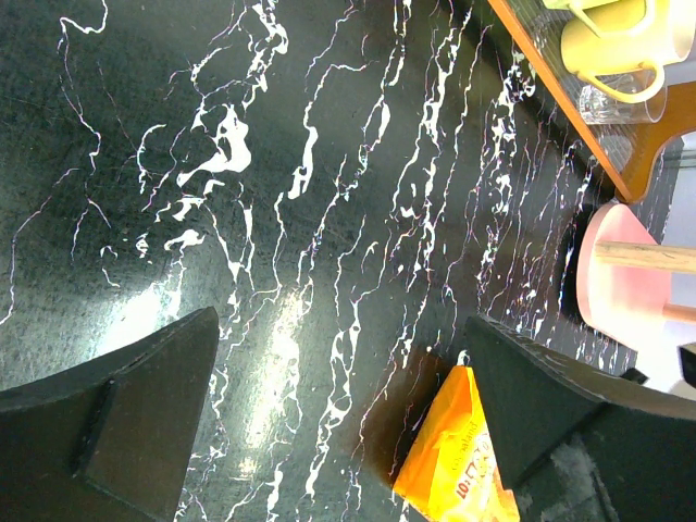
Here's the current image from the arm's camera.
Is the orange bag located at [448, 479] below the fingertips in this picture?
yes
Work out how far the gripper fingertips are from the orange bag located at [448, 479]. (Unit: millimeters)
about 282 mm
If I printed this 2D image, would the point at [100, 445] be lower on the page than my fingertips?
yes
